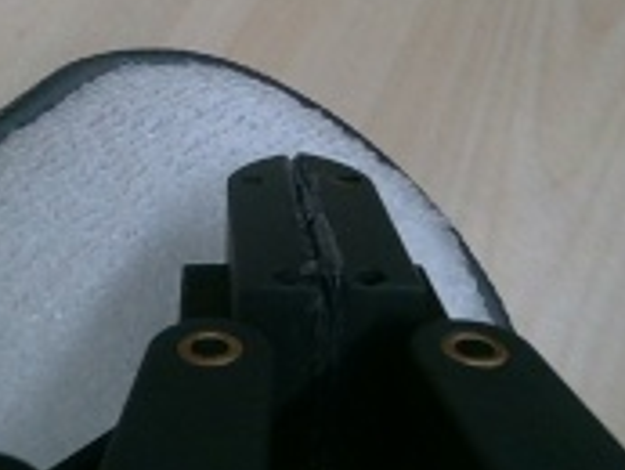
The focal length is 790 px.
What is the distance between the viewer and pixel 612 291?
0.15 m

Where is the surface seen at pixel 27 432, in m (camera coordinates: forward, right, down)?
(0.114, -0.042, 0.029)

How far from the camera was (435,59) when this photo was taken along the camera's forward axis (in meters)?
0.16

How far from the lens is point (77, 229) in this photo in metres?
0.13

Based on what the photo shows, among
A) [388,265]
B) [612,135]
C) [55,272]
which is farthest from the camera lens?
[612,135]

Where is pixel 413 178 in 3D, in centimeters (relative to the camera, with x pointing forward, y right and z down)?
(15.1, 1.9, -1.1)

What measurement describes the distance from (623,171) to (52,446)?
12.1cm

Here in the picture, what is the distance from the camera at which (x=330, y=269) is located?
0.09m

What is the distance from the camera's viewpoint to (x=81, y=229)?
0.13m

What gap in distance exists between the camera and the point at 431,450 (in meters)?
0.07

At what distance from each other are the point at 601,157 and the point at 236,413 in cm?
12.4

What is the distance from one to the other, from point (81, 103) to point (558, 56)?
10.2cm

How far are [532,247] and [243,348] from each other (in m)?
0.09

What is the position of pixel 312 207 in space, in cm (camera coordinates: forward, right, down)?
(9.7, 0.0, -0.3)

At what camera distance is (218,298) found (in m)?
0.09

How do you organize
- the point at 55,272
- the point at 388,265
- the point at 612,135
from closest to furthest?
the point at 388,265 < the point at 55,272 < the point at 612,135

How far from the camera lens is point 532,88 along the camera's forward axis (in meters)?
0.17

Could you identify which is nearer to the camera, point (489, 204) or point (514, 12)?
point (489, 204)

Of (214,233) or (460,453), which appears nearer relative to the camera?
(460,453)

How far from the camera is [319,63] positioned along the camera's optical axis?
0.15 meters

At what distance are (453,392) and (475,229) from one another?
0.09 meters

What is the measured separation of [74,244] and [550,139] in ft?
0.32

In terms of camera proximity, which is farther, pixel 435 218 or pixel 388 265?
pixel 435 218
